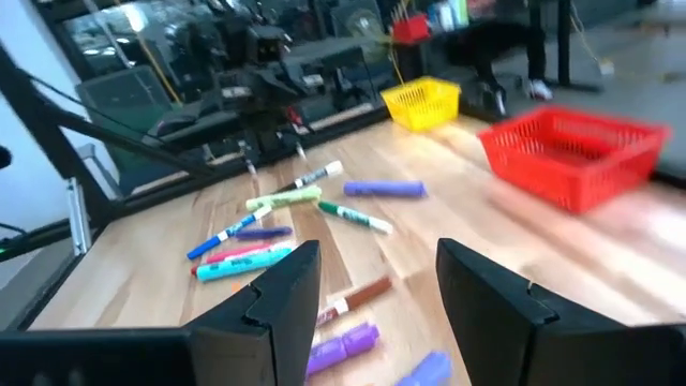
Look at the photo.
Q: Give me the range from the camera to the surface at column 265, row 268. Answer in metres. Answer in a sentence.
A: Along the camera's viewing axis, the surface at column 265, row 268 is 0.417 m out.
Q: Measure how much further back the surface at column 241, row 92 is relative to the surface at column 371, row 359. Answer in metres. Answer in a sentence.
A: Behind the surface at column 371, row 359, at a greater camera distance, sits the surface at column 241, row 92, by 0.248 m.
Q: How far is it from the surface at column 371, row 359 over to the surface at column 241, row 92 in metres? Answer in a sentence.
A: A straight line from the surface at column 371, row 359 to the surface at column 241, row 92 would be 0.417 m long.
Q: From this vantage point, how far off is the surface at column 573, row 249 in metres? Answer in a sentence.
A: The range from the camera to the surface at column 573, row 249 is 0.313 m.
Q: Please verify whether the lens is less than 6 m from the surface at column 660, row 85. Yes or no?
A: yes
Q: between the surface at column 104, row 265 and the surface at column 586, row 214 which is further from camera
Answer in a sentence.
A: For the surface at column 104, row 265 versus the surface at column 586, row 214, the deeper object is the surface at column 104, row 265.
